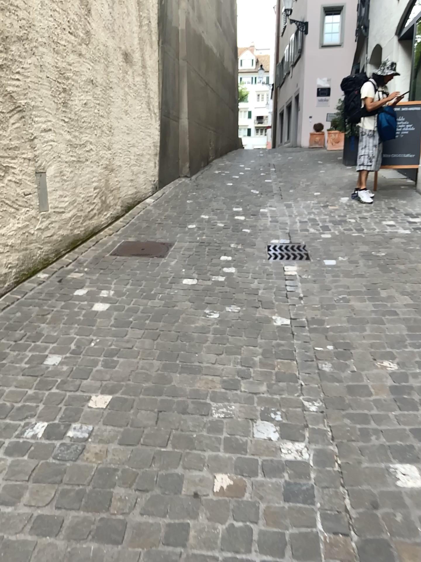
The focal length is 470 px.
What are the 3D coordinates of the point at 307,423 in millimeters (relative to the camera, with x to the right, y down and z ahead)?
(413, 631, 2000)

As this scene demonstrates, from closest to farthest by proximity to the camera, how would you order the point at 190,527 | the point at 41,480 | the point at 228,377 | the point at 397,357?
the point at 190,527
the point at 41,480
the point at 228,377
the point at 397,357

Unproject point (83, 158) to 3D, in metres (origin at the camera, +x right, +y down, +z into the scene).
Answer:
(-1.13, -1.04, 4.22)

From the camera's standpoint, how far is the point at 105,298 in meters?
3.17

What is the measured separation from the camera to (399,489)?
166cm

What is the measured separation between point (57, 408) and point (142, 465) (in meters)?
0.52

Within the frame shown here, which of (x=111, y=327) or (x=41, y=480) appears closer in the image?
(x=41, y=480)

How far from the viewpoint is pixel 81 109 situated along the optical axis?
4152mm

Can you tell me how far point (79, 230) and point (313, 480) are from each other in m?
3.12

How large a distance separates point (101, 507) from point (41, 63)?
317cm

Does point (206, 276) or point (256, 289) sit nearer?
point (256, 289)

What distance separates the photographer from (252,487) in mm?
1657

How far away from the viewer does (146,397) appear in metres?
2.14

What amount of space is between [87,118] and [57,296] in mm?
1917

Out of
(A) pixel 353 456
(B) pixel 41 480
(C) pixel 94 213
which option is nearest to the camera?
(B) pixel 41 480

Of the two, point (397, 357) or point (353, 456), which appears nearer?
point (353, 456)

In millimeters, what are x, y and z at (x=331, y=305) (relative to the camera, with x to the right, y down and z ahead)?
(805, 201, 3121)

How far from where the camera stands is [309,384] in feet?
7.46

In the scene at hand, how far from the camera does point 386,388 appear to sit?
2219 millimetres

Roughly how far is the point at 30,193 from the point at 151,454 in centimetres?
229

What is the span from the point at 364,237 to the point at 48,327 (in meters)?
3.11

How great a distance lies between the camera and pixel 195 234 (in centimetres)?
470

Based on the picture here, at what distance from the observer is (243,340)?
2.68m
